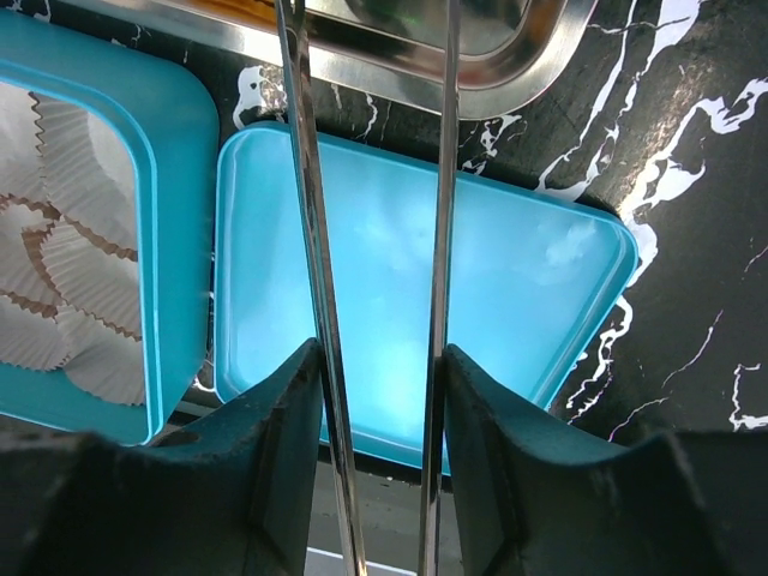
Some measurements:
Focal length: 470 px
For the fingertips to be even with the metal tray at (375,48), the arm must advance 10.0 cm.
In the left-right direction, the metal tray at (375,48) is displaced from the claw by 0.3 cm to the left.
